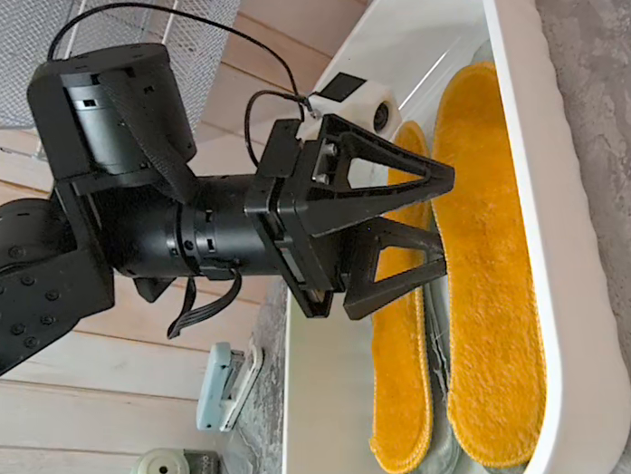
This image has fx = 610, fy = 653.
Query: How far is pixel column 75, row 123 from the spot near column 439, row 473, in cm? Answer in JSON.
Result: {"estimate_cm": 25.9}
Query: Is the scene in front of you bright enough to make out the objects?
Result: Yes, the scene is well lit and the main objects are easy to make out.
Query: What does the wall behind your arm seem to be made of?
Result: It seems to be made of wooden planks.
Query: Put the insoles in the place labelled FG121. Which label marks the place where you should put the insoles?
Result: FG121
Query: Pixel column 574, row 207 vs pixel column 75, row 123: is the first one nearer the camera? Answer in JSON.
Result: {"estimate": true}
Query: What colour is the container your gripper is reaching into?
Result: White
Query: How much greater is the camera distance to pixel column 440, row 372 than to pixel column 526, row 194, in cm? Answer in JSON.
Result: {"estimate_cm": 12.2}
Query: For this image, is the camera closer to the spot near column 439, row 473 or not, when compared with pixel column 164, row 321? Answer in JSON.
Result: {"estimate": true}
